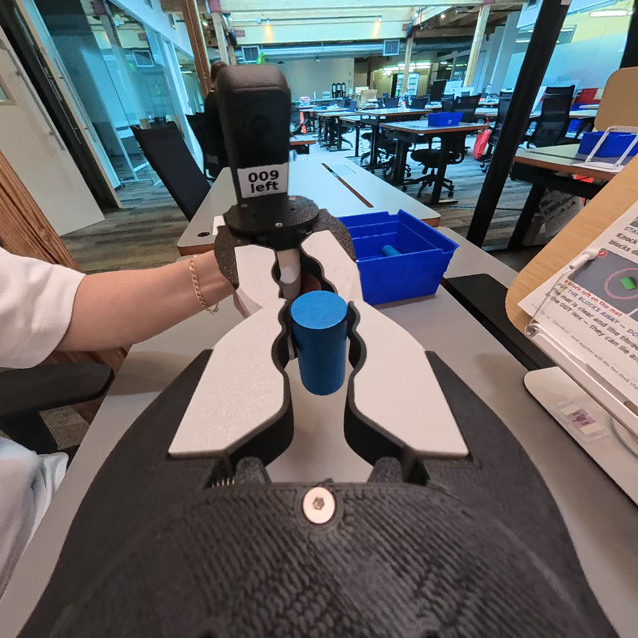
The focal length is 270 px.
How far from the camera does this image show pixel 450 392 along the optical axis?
0.257 ft

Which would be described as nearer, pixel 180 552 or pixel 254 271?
pixel 180 552

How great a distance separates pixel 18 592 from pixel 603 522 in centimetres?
50.2

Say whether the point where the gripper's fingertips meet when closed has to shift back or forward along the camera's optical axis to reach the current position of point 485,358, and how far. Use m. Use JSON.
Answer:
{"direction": "forward", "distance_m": 0.247}

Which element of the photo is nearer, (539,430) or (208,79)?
(539,430)

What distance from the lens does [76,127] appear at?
3.21 metres

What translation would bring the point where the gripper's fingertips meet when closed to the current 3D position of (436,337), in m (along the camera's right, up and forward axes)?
(0.189, -0.038, 0.285)

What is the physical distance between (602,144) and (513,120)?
140.1 cm

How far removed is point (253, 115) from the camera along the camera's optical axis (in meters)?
0.16

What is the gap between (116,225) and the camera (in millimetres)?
3216

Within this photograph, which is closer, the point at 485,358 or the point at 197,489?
the point at 197,489

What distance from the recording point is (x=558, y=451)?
28.8 centimetres

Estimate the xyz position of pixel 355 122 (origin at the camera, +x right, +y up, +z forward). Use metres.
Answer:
(0.607, 3.285, 4.465)

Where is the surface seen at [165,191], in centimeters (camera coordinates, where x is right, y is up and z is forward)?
(-244.0, 202.8, 425.9)

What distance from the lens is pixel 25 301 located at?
289 mm

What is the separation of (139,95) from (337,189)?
216.35 inches

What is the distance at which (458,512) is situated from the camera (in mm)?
49

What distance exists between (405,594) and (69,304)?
41.5 cm

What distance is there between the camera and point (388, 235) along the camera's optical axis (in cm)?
63.1

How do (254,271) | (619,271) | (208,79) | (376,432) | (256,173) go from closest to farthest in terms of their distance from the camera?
(376,432)
(254,271)
(256,173)
(619,271)
(208,79)

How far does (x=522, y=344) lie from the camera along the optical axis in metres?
0.41

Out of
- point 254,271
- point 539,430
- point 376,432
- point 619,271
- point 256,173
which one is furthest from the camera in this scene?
point 539,430

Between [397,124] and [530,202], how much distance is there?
6.692ft

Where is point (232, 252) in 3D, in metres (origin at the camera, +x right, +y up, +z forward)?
(-0.060, 0.046, 0.185)

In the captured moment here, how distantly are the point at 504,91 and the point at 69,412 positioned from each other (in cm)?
595.3

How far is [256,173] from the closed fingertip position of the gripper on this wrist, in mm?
127

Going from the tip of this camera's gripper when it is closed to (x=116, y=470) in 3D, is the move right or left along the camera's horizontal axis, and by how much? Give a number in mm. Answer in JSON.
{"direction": "left", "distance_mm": 45}
